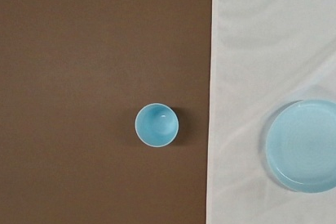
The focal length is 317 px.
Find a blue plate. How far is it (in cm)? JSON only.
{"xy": [312, 144], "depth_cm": 62.4}
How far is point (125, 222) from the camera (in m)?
0.67
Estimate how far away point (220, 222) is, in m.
0.66
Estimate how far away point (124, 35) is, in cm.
61.6
